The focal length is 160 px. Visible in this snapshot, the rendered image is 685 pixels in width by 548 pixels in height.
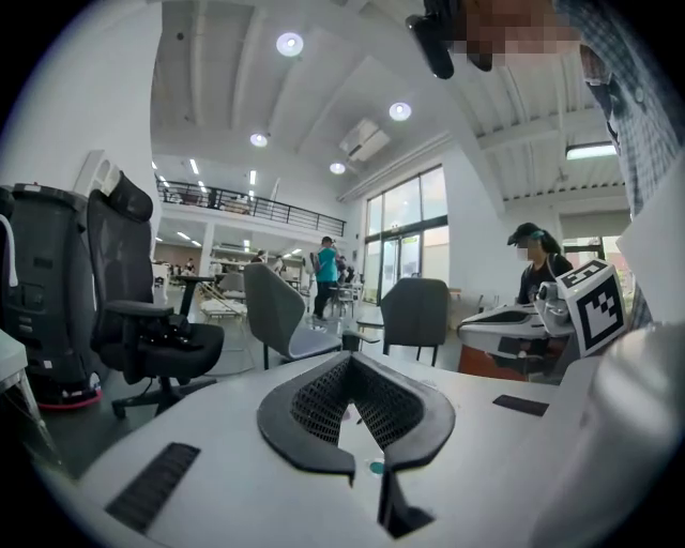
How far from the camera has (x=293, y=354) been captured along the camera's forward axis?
2.038 ft

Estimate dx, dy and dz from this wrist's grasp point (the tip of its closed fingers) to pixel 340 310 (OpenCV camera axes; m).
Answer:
(-0.141, 0.764, 3.178)

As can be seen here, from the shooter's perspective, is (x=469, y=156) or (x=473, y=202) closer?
(x=469, y=156)

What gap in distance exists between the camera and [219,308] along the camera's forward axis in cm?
98.5

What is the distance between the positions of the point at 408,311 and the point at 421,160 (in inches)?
191.07

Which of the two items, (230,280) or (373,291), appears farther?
(373,291)

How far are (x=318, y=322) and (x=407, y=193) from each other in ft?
14.597

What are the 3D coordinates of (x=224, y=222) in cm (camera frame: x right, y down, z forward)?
(-392.0, -157.7, 432.3)

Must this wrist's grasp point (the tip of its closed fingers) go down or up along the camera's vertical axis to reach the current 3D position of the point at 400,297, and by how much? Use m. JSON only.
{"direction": "down", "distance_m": 0.090}

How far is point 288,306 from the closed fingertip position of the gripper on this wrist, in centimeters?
56.2

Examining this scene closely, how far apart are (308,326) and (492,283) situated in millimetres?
3317

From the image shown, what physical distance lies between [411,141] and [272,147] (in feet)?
15.012

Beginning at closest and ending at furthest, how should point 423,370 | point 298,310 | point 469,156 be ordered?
point 423,370, point 298,310, point 469,156

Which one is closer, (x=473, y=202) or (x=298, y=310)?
(x=298, y=310)

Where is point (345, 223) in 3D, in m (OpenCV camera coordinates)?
(-0.091, -2.049, 6.686)

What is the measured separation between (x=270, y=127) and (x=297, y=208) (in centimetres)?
295.7

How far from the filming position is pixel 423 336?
0.861 m

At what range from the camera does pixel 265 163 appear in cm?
467.6

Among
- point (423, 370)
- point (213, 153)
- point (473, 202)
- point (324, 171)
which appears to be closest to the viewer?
point (423, 370)

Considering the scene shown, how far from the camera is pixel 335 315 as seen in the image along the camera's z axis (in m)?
3.434

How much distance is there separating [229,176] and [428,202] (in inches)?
250.98

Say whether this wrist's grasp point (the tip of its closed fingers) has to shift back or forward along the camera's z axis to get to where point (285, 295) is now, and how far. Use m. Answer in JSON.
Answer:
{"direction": "forward", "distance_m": 0.498}

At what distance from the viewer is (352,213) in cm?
635.9

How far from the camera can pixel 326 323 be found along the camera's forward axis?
8.928 ft

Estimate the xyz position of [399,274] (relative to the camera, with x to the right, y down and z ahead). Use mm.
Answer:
(1513, 88, 4553)

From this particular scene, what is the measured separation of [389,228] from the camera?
5.064 metres

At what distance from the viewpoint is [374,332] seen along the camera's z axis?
7.483ft
